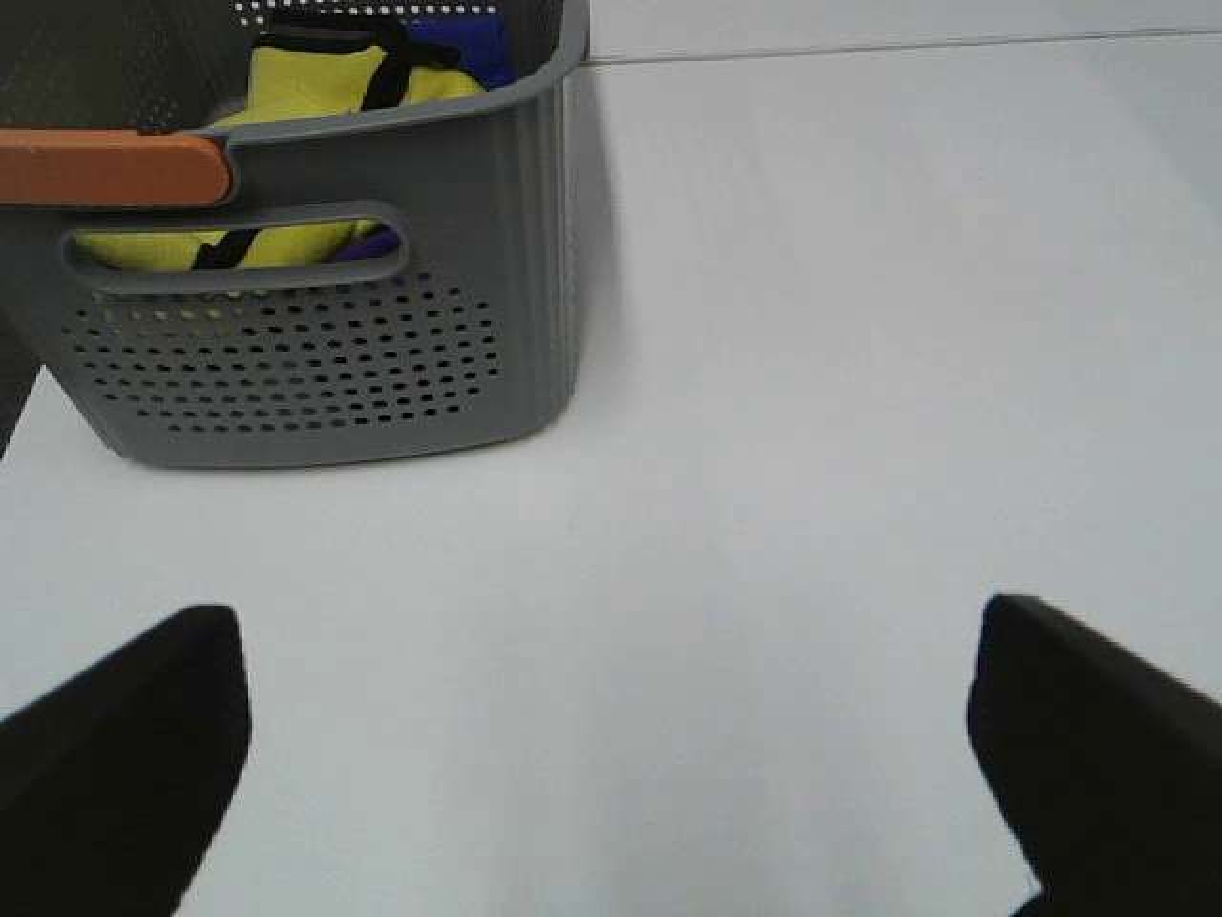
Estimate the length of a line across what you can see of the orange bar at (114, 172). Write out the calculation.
Real size ≈ 2.3 cm
Edge pixels: (114, 208), (115, 131)
Size in pixels = √((115 − 114)² + (208 − 131)²) = 77 px
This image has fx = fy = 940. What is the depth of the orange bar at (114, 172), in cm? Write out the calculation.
Distance = focal length × real size / size in pixels = 940 × 2.3 / 77 = 28.1 cm
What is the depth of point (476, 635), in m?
0.380
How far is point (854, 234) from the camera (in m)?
0.527
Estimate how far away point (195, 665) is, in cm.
10.6
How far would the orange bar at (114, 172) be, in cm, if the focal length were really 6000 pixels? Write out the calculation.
Distance = focal length × real size / size in pixels = 6000 × 2.3 / 77 = 179.2 cm
